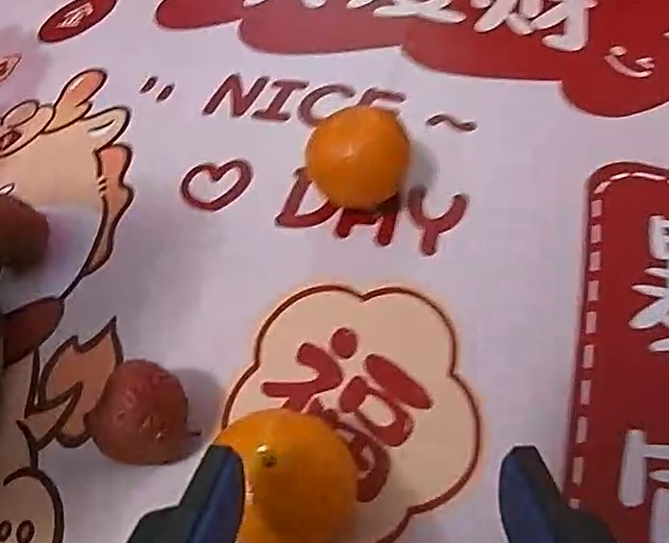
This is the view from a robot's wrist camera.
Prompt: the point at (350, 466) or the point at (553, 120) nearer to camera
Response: Pretty sure it's the point at (350, 466).

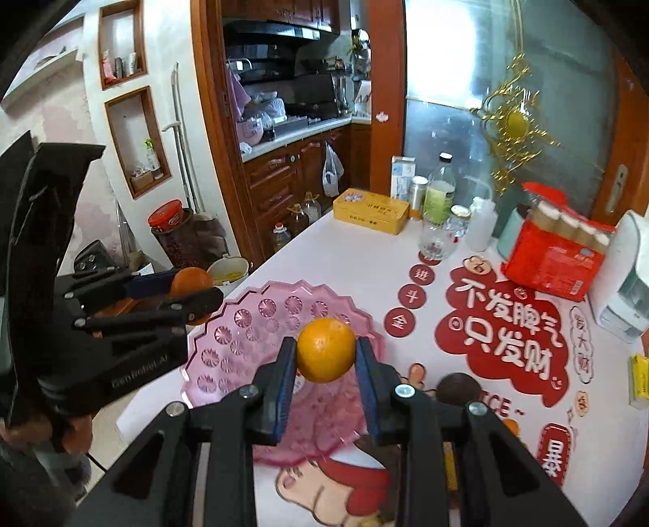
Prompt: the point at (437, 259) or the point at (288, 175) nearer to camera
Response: Pretty sure it's the point at (437, 259).

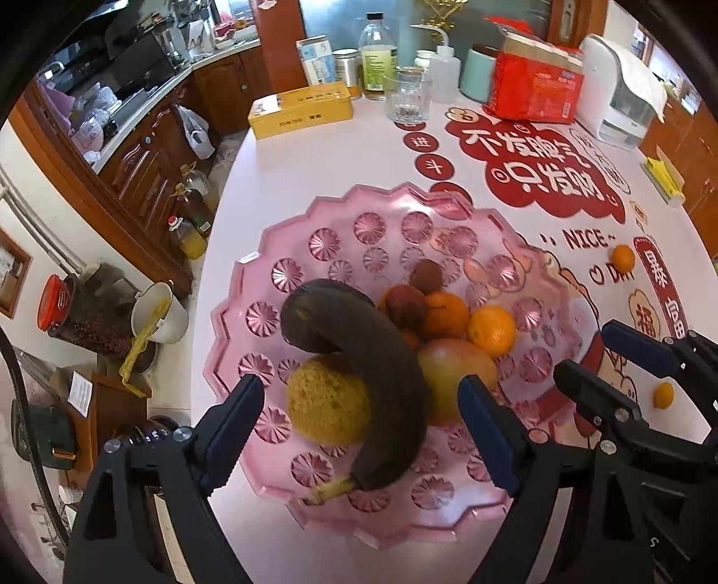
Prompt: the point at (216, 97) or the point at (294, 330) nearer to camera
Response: Pretty sure it's the point at (294, 330).

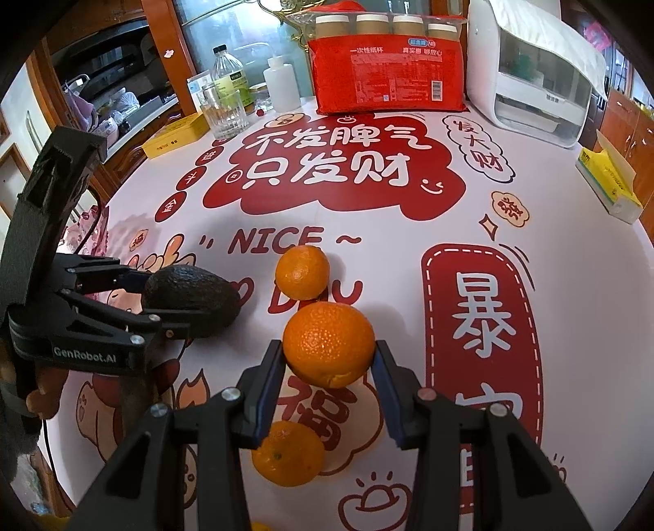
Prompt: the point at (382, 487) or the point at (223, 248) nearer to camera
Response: Pretty sure it's the point at (382, 487).

